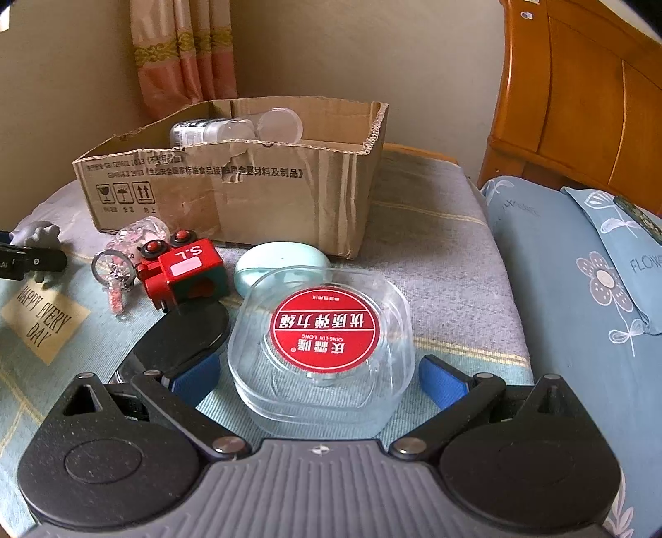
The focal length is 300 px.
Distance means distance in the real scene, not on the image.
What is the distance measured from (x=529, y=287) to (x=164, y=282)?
44.3 centimetres

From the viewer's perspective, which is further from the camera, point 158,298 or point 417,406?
point 158,298

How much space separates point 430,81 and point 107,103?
2.772ft

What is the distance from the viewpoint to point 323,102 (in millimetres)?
348

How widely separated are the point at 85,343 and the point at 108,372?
0.113 feet

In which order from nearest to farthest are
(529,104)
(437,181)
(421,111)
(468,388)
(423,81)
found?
(468,388), (437,181), (529,104), (423,81), (421,111)

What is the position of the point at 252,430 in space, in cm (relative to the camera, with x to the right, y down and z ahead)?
(-3.1, 6.7, 12.7)

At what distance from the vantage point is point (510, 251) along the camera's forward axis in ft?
1.492

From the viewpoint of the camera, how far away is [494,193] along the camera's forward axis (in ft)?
1.953

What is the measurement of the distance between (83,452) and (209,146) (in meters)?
0.174

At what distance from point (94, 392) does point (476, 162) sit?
3.285 ft

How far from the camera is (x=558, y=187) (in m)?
0.583

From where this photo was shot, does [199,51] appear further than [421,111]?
No

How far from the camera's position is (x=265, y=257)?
0.182m

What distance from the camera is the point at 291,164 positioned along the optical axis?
167 mm

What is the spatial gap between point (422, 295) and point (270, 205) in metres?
0.113

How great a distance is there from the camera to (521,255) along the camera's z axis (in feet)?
1.366

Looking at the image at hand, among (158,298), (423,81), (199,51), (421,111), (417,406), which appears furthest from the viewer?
(421,111)

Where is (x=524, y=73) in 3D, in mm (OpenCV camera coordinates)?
(465, -478, 459)

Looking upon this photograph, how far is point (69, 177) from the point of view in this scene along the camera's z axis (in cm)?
48.5

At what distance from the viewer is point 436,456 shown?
5.4 centimetres

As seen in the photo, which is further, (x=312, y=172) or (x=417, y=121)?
(x=417, y=121)

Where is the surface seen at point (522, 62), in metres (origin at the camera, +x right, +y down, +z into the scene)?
(0.462, -0.504, 0.447)
